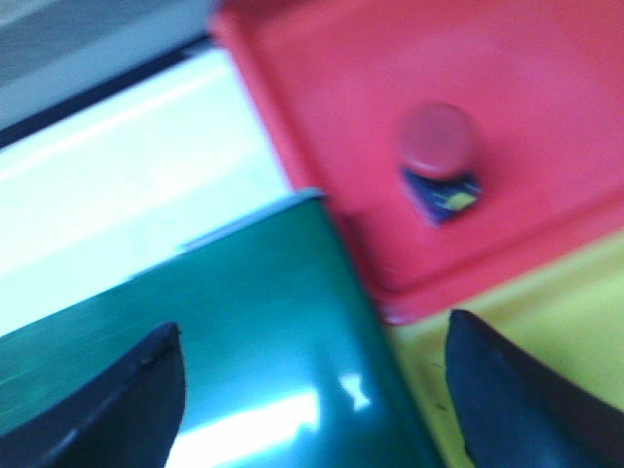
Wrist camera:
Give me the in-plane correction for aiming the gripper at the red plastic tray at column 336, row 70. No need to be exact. 15 millimeters to the right and 52 millimeters up
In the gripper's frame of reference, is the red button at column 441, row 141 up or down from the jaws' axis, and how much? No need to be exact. 27 millimeters up
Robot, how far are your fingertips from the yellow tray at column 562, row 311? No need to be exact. Approximately 199 millimeters
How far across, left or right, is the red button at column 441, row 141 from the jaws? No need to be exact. 58 millimeters to the right
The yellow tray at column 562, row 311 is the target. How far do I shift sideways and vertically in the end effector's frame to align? 133 millimeters to the right and 67 millimeters down
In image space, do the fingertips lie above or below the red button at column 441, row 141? Below
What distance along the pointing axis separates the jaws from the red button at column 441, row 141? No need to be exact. Approximately 127 millimeters
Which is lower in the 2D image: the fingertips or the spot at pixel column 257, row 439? The spot at pixel column 257, row 439
